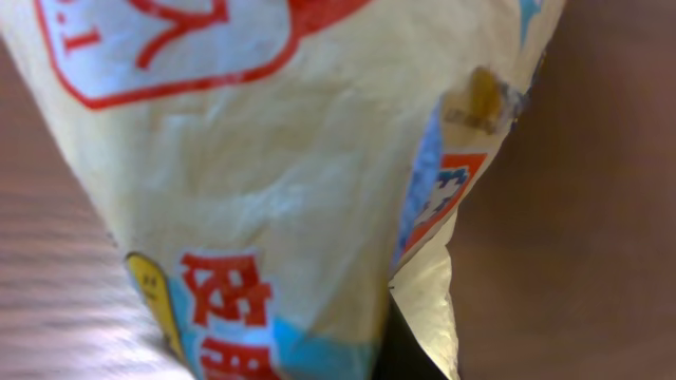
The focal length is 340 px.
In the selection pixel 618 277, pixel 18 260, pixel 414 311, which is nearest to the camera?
pixel 18 260

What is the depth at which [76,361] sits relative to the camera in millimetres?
99

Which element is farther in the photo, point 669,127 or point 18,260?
point 669,127

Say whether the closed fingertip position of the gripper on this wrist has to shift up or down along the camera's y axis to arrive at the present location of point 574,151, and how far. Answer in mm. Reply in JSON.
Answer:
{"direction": "up", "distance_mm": 49}

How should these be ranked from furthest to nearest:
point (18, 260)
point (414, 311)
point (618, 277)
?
point (618, 277), point (414, 311), point (18, 260)

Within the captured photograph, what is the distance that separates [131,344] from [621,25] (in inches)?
8.02

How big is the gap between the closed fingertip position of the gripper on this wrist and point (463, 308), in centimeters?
6.6

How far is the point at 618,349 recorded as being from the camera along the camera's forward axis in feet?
0.543

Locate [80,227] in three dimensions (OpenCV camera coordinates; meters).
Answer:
(-0.069, 0.011, 0.093)

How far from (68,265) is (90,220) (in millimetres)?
14

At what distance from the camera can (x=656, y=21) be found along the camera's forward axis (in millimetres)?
133

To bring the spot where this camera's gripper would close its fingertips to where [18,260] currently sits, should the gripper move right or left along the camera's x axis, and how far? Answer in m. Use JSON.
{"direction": "left", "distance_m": 0.084}

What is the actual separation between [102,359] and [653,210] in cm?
22.3

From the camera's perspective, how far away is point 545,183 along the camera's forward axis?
134mm

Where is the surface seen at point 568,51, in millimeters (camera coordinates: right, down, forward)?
(86, -50, 125)

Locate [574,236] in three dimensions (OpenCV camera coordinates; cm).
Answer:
(10.1, 2.0, 14.3)

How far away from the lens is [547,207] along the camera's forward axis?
13.6 centimetres

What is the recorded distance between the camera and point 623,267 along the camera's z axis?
0.509 ft

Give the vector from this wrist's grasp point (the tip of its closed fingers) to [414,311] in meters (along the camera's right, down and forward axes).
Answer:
(0.030, 0.012, 0.035)

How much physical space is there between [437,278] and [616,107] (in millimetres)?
99

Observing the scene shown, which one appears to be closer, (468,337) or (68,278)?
(68,278)

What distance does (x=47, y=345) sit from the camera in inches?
3.79

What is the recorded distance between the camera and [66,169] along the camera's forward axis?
89 millimetres

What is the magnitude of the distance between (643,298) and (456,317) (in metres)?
0.104

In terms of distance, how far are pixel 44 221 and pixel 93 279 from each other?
0.020 metres

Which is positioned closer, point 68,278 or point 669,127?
point 68,278

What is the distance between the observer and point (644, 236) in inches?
6.10
